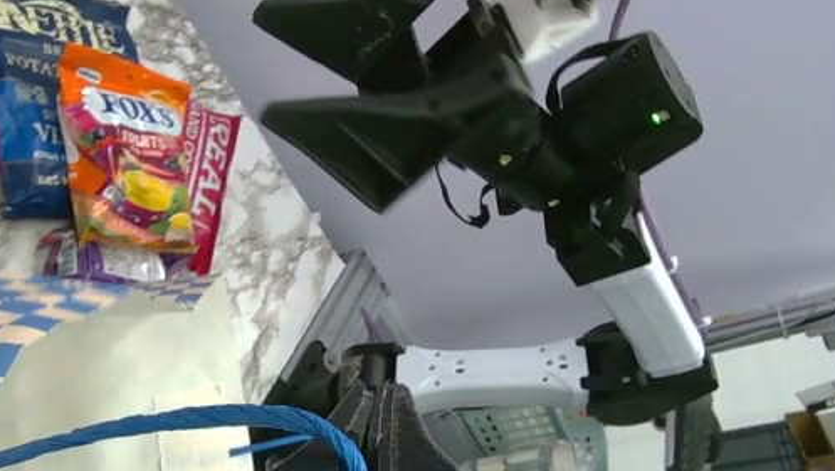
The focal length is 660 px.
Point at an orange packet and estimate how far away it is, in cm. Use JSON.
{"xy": [123, 108], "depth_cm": 55.5}
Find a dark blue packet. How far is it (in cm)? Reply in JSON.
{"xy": [22, 24], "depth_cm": 53.3}
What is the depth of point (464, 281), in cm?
98.9
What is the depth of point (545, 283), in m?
0.961
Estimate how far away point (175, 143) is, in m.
0.599
